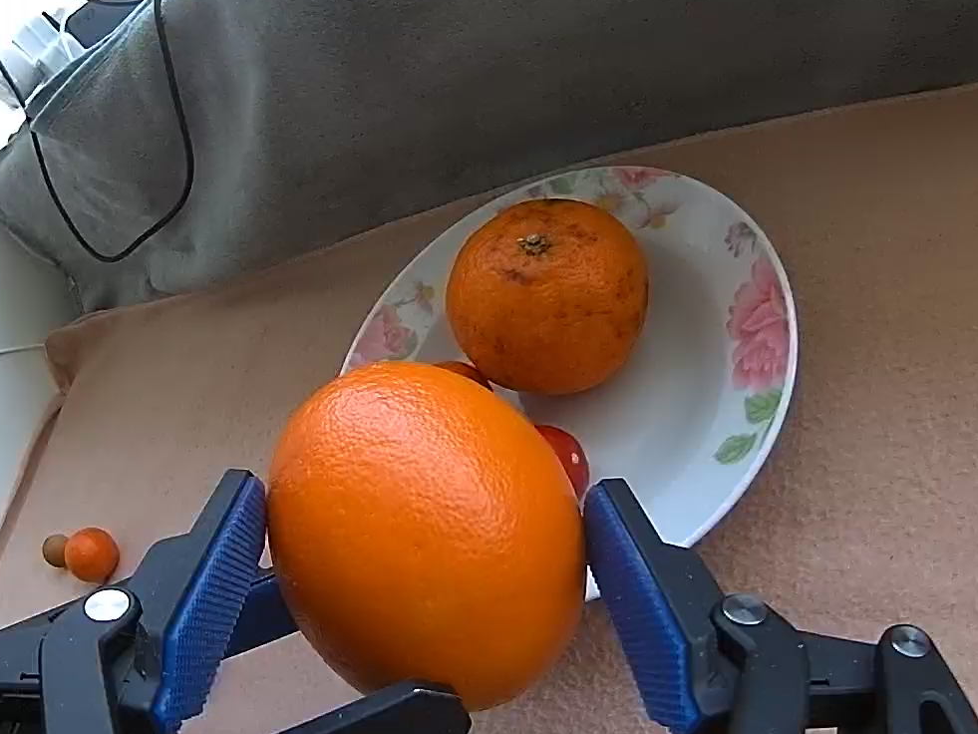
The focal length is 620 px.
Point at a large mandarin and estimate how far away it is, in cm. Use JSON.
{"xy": [547, 295], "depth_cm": 19.0}
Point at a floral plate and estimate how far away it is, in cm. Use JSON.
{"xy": [755, 338], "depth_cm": 16.9}
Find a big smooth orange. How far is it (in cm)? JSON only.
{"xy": [428, 533], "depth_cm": 9.5}
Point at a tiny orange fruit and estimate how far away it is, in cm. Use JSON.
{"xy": [89, 552], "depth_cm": 32.4}
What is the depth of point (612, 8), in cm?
20.1
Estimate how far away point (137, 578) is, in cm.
8.1
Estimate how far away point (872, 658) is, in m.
0.061
